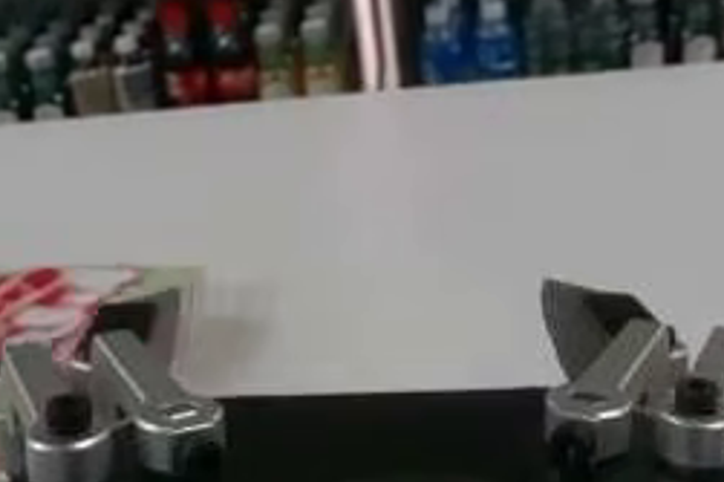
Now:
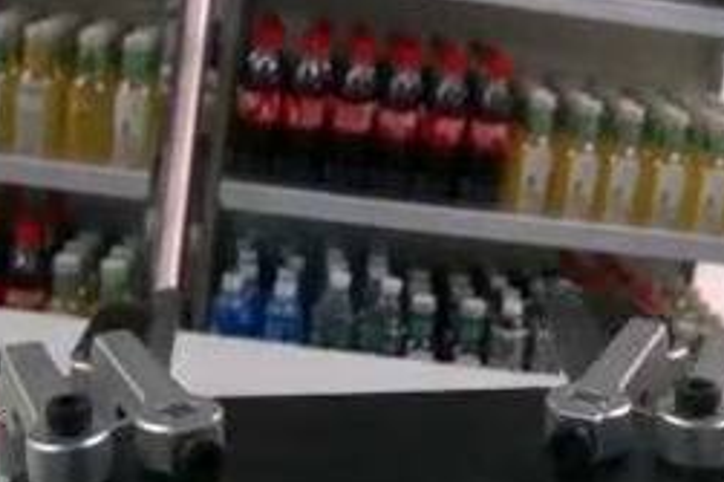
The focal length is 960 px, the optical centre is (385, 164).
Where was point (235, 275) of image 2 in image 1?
[436, 7]
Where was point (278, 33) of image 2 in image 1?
out of view
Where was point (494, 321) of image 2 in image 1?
out of view
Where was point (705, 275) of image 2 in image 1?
out of view
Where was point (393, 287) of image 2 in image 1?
out of view
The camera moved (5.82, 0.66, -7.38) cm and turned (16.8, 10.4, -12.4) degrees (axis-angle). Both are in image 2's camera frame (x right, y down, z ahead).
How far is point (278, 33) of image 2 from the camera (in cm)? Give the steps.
In image 1: out of view, so can't triangulate
Estimated depth ≈ 146.7 cm
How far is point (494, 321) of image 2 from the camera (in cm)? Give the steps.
In image 1: out of view, so can't triangulate
Estimated depth ≈ 151.1 cm
